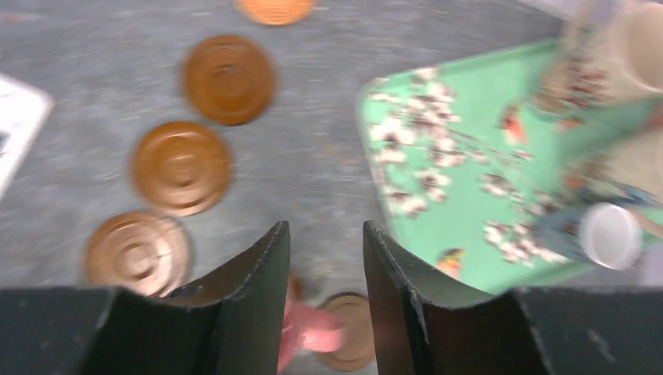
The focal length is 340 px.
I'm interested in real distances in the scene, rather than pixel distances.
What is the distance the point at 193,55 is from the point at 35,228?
0.26 metres

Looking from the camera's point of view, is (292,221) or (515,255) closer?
(292,221)

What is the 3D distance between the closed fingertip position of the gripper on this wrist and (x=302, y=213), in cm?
26.2

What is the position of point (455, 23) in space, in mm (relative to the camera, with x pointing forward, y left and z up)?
(462, -173, 227)

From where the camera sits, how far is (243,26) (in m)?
0.42

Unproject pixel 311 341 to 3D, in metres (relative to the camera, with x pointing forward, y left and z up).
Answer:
(0.283, 0.015, -0.128)

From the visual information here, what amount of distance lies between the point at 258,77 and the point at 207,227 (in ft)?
0.62

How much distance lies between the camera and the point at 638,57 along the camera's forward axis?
361 mm

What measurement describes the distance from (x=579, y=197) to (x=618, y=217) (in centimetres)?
5.6

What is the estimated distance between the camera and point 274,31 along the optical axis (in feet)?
1.39

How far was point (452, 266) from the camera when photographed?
428 millimetres

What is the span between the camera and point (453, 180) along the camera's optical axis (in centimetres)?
43.7

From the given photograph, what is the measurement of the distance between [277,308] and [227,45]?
0.38 meters

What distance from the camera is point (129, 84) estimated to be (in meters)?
0.39

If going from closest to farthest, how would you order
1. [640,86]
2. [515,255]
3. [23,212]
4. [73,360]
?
[73,360] → [640,86] → [23,212] → [515,255]

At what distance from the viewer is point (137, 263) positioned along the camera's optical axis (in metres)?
0.37

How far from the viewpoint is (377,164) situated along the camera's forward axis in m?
0.42

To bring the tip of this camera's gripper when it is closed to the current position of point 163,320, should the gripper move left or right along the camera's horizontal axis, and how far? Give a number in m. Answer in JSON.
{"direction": "left", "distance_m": 0.019}

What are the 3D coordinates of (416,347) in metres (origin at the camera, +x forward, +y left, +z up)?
(0.061, -0.016, -0.029)

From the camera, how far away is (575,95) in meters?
0.39

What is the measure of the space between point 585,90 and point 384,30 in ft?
0.81

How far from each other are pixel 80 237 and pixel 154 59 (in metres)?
0.22

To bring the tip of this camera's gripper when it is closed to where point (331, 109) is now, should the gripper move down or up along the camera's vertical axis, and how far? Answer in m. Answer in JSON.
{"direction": "up", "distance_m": 0.117}

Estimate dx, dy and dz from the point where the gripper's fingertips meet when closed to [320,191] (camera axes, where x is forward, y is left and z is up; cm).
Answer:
(26.5, 1.1, 1.4)

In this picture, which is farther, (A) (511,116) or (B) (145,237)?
(A) (511,116)

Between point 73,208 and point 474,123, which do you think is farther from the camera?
point 474,123

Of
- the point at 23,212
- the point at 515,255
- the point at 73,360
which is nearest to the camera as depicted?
the point at 73,360
